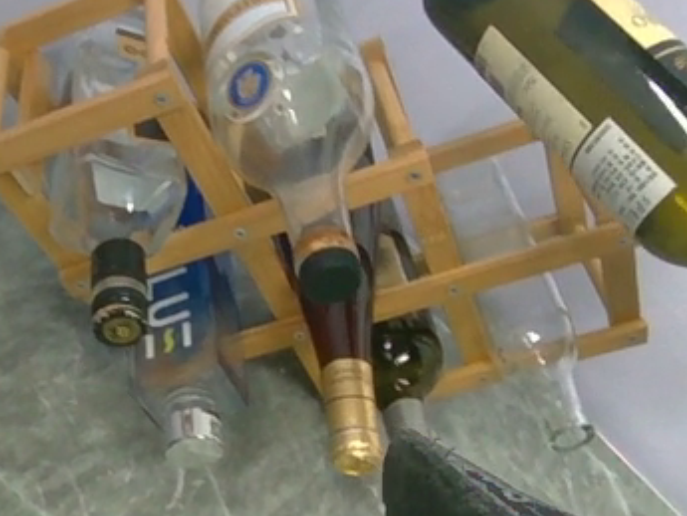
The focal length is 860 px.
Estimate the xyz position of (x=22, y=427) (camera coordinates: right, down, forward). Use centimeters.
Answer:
(-20.4, 10.7, 51.8)

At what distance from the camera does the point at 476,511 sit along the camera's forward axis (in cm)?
10.8

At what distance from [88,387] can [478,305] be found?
274 millimetres

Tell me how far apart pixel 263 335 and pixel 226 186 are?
127 mm

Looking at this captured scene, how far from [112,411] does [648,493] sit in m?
0.50

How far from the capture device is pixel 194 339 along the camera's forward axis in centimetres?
50.8

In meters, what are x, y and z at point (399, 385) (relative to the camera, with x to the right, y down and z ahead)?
(0.036, 0.087, 0.596)

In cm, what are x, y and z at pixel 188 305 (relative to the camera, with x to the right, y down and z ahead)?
(-9.7, 2.9, 52.8)

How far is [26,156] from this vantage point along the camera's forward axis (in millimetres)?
444

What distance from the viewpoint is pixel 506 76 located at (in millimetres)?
453

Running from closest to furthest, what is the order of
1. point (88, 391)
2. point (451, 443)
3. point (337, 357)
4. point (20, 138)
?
point (20, 138) → point (337, 357) → point (88, 391) → point (451, 443)

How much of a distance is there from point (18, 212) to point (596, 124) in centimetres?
30.3

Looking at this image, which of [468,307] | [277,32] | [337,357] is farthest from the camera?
[468,307]

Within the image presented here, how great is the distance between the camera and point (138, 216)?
457 mm

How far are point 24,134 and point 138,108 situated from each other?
6.1 cm

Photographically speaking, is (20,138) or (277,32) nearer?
(20,138)

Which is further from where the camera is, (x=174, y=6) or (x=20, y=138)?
(x=174, y=6)

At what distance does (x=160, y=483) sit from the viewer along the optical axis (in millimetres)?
544

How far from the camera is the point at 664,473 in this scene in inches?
34.31

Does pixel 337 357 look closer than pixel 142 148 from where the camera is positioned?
No

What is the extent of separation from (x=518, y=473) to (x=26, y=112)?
48.6cm

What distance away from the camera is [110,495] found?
0.52 metres

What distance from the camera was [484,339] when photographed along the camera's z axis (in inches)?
24.93
